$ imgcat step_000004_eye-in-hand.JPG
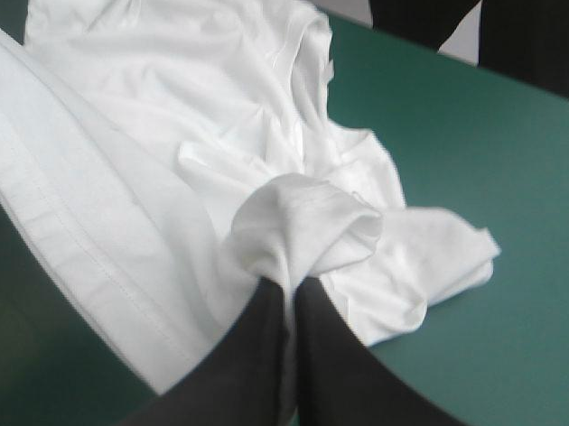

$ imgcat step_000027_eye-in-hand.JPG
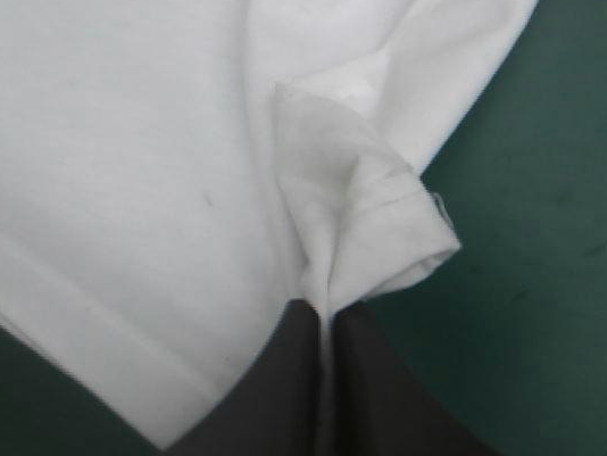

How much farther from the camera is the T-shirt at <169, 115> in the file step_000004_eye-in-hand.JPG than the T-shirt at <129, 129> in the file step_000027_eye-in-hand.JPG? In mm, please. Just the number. 116
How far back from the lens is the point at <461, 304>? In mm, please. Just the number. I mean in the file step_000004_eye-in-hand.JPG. 321
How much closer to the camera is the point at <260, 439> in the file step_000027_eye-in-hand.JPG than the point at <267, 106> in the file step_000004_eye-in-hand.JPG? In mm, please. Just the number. 299
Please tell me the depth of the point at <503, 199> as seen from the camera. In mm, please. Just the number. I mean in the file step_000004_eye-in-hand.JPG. 352
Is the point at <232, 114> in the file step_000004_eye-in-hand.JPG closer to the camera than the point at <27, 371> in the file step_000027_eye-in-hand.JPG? no
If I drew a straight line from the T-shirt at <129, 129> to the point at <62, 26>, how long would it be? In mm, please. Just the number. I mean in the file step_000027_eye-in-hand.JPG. 58
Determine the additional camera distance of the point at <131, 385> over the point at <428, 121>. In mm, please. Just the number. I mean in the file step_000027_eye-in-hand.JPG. 46
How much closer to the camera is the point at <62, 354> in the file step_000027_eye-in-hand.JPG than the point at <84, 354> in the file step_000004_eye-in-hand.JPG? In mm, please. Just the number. 69
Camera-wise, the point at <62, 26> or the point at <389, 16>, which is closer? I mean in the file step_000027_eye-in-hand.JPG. point at <389, 16>
